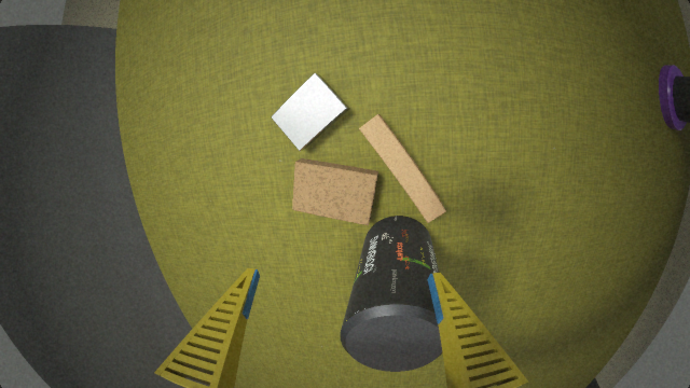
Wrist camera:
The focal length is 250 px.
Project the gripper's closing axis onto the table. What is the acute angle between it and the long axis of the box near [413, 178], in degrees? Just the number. 50
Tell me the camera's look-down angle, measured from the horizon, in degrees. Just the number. 68
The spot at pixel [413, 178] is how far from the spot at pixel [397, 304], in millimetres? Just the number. 102
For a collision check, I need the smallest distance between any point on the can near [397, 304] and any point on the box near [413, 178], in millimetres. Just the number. 9
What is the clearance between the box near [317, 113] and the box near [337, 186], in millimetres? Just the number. 9
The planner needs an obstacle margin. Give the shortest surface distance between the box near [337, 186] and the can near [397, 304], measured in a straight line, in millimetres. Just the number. 6
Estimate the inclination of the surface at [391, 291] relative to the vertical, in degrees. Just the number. 0
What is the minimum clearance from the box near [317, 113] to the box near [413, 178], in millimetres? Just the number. 19
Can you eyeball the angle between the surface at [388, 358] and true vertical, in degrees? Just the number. 90
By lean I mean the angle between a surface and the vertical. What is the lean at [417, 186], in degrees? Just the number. 90
